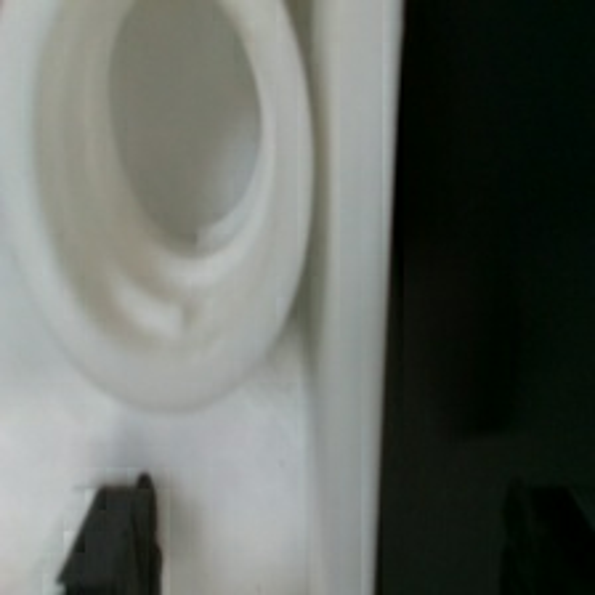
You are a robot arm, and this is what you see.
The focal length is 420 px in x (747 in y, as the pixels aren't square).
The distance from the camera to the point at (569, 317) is 0.089 m.
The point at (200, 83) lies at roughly 0.070 m from the camera.
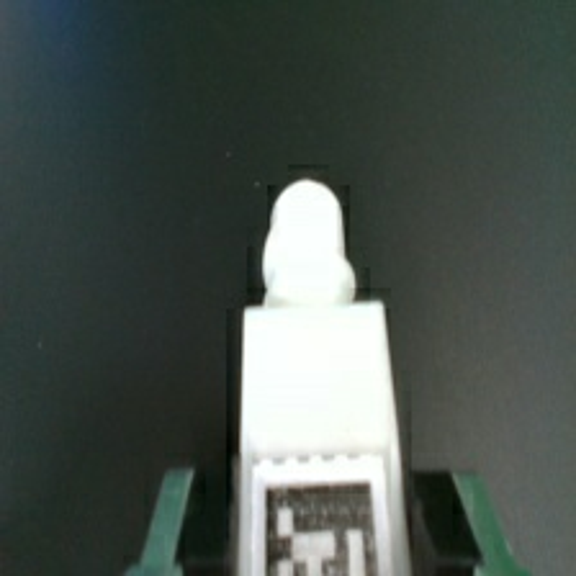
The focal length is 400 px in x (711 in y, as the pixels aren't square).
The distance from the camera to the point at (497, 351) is 0.121 m.
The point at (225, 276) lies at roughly 0.130 m from the camera.
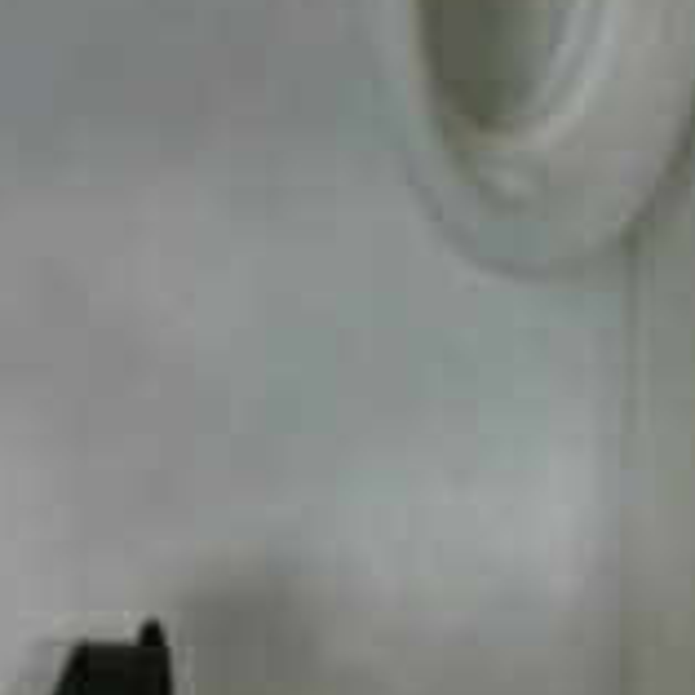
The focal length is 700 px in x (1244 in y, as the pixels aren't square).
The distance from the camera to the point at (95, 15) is 0.090 m.
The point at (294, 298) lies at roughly 0.097 m from the camera.
